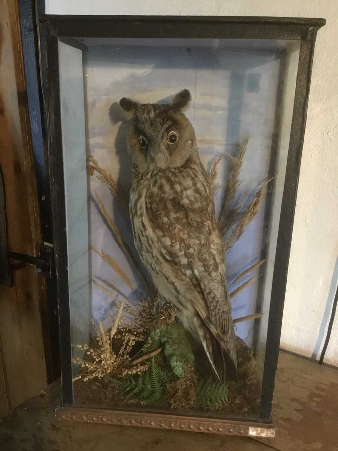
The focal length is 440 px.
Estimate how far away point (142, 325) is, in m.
0.598
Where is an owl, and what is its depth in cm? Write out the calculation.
Pixel: (180, 224)
Opposite edges: (148, 105), (220, 378)
Size in pixels = √((220 − 148)² + (378 − 105)²) = 282 px
True size ≈ 35.6 cm
Distance = focal length × true size ÷ size in pixels = 440 × 35.6 ÷ 282 = 55.5 cm
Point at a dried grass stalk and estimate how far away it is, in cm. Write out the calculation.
Pixel: (121, 240)
Opposite edges: (95, 192), (149, 287)
Size in pixels = √((149 − 95)² + (287 − 192)²) = 109 px
True size ≈ 15.6 cm
Distance = focal length × true size ÷ size in pixels = 440 × 15.6 ÷ 109 = 63.0 cm
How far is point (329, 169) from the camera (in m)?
0.607
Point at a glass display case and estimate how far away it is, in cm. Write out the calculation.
Pixel: (175, 211)
Opposite edges: (166, 426), (182, 19)
Size in pixels = √((182 − 166)² + (426 − 19)²) = 407 px
True size ≈ 51.6 cm
Distance = focal length × true size ÷ size in pixels = 440 × 51.6 ÷ 407 = 55.8 cm
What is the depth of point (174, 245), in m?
0.542
